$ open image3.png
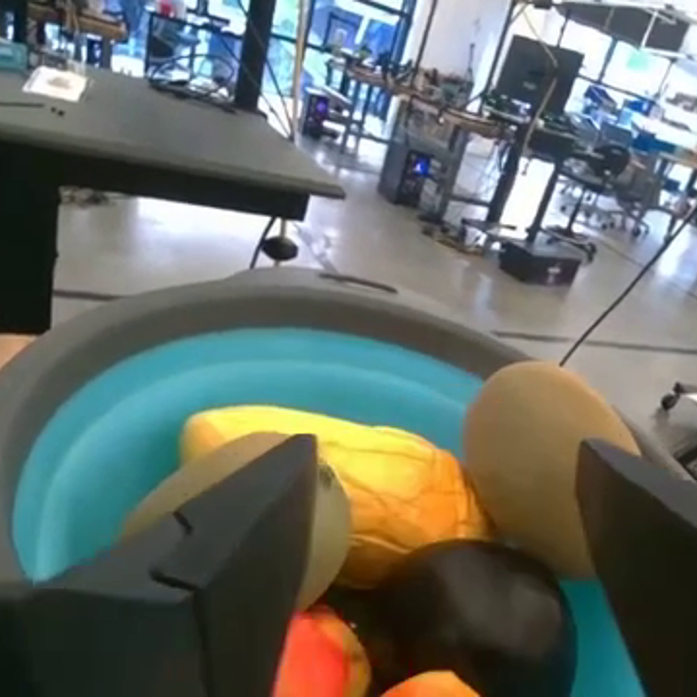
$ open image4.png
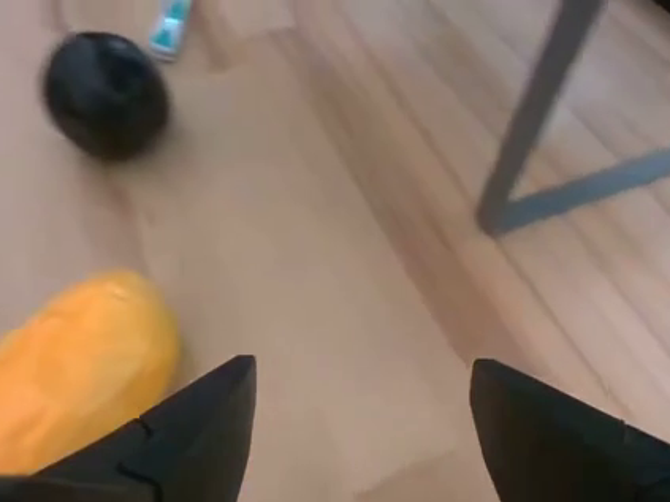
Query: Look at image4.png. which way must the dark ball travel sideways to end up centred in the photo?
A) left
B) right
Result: B
